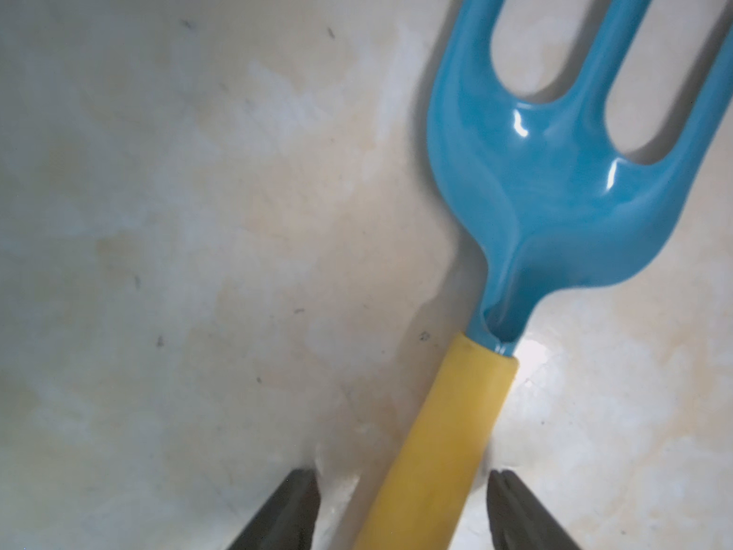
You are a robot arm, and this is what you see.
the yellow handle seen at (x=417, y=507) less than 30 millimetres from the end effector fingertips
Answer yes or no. yes
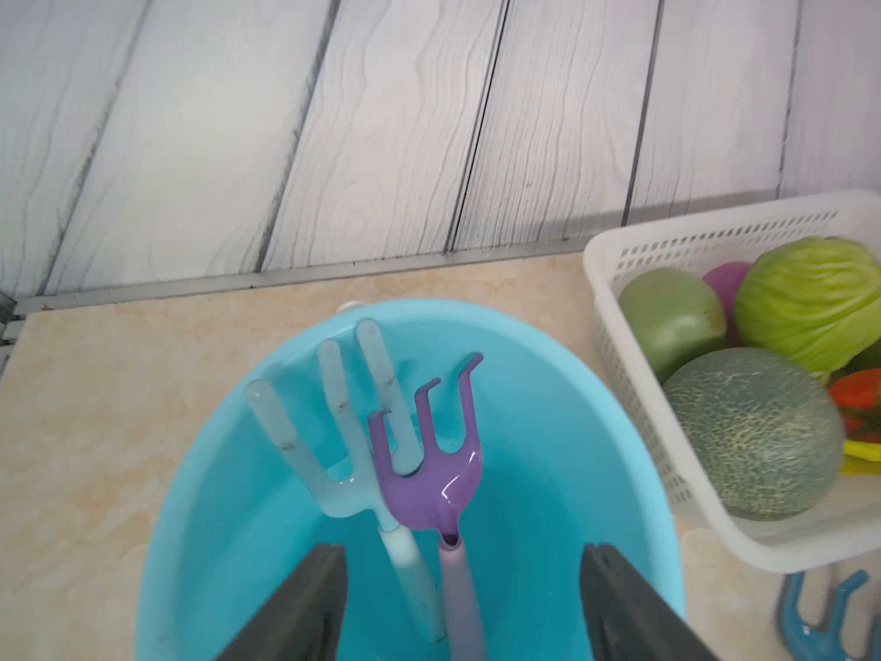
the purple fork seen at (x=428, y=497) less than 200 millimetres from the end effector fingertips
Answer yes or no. yes
